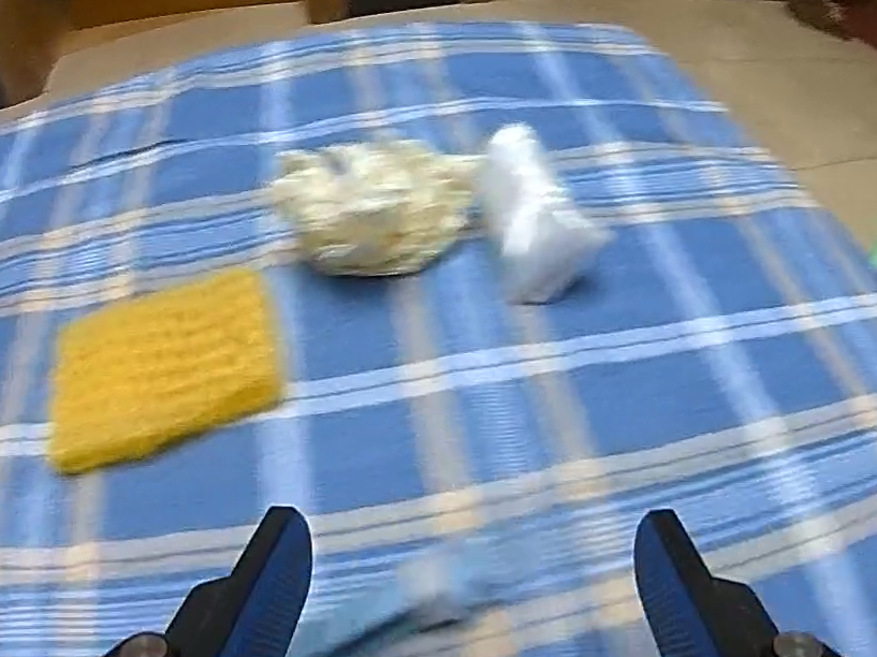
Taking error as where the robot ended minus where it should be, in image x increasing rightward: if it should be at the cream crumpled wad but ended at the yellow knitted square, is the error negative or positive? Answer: negative
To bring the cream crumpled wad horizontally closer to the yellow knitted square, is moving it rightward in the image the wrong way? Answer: yes
